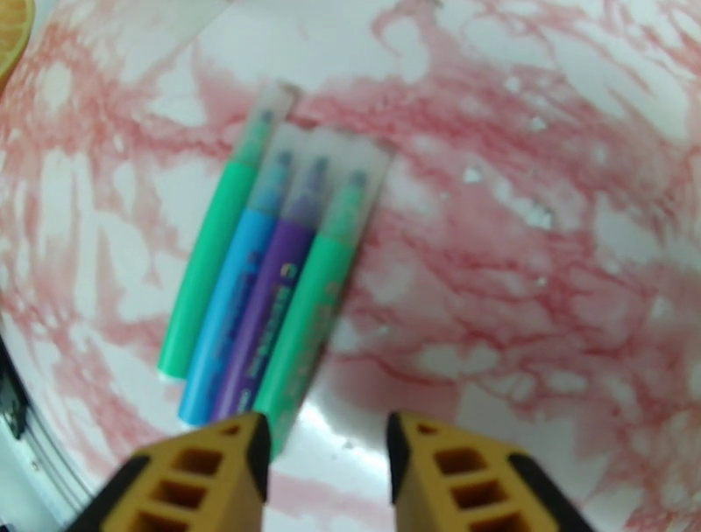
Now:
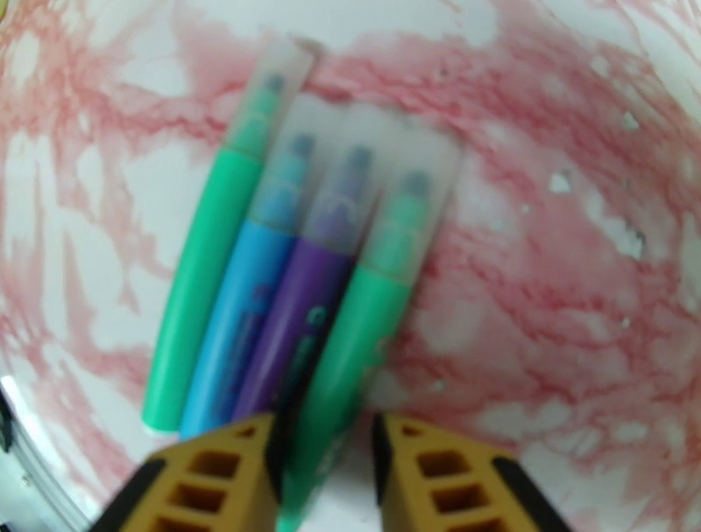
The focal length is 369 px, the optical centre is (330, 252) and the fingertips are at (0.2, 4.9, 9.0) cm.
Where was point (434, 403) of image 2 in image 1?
[382, 344]
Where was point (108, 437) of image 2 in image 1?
[123, 400]
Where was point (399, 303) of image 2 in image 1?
[345, 258]
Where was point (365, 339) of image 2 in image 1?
[321, 284]
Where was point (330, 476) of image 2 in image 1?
[300, 406]
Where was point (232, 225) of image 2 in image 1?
[235, 213]
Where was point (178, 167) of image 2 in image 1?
[196, 177]
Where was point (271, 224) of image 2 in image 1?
[261, 209]
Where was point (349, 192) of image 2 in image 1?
[311, 186]
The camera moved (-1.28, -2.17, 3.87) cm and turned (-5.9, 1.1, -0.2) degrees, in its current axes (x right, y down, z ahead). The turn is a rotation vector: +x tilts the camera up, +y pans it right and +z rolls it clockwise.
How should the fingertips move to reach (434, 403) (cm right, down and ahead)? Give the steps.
In image 1: (382, 344)
Lens distortion: too large to triangulate
Depth by eye ~ 9.1 cm
Right of the camera ~ 2.9 cm
Down from the camera ~ 4.2 cm
From the fingertips = (right, down, depth) - fingertips = (2.9, 4.2, 9.1) - (0.2, 4.9, 9.0) = (2.7, -0.7, 0.1) cm
Is that point where the fingertips would close? maybe
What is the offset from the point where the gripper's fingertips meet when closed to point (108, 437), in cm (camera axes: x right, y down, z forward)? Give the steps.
In image 1: (123, 400)
Lens distortion: too large to triangulate
Depth by eye ~ 12.7 cm
Right of the camera ~ -10.3 cm
Down from the camera ~ 8.5 cm
From the fingertips = (right, down, depth) - fingertips = (-10.3, 8.5, 12.7) - (0.2, 4.9, 9.0) = (-10.5, 3.6, 3.7) cm
Is that point where the fingertips would close? no
